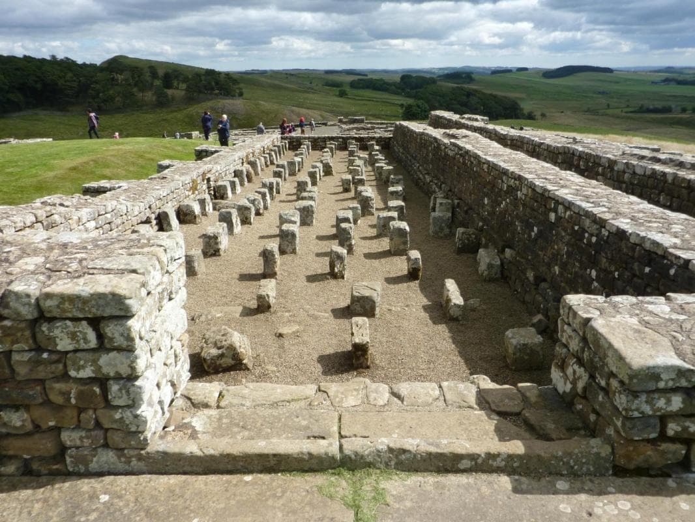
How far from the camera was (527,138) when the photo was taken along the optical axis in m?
16.9

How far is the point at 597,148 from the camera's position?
44.5ft

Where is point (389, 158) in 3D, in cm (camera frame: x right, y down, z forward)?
(261, -634, 2989)

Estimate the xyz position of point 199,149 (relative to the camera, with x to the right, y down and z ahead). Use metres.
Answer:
(-7.17, -5.43, 23.38)

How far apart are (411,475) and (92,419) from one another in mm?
2681

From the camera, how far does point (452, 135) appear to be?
61.0 feet

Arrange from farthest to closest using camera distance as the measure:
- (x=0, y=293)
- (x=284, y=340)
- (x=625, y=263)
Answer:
(x=284, y=340), (x=625, y=263), (x=0, y=293)

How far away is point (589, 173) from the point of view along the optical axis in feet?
42.2

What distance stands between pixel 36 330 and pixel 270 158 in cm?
2370

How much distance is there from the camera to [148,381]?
4.06 metres

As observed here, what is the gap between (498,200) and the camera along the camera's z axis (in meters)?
10.7

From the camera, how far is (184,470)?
13.3 feet

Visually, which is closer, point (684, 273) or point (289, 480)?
point (289, 480)

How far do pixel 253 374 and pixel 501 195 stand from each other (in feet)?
22.2

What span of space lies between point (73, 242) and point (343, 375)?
3.72m

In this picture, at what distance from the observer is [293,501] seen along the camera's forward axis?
12.2 feet

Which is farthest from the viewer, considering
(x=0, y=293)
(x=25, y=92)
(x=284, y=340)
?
(x=25, y=92)

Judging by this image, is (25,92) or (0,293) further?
(25,92)

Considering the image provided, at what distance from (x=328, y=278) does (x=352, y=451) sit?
655 centimetres

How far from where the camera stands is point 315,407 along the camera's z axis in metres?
4.89

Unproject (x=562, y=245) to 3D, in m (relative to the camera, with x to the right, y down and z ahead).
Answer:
(3.43, -0.26, 7.69)

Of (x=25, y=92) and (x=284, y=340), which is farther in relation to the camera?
(x=25, y=92)

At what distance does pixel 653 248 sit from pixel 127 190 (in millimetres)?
12489
